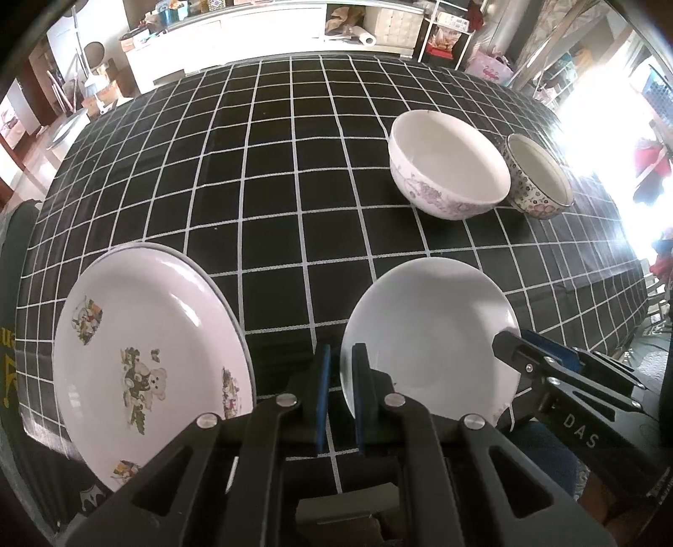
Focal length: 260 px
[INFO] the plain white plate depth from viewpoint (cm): 15.2
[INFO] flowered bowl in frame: Yes.
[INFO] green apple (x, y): Not visible.
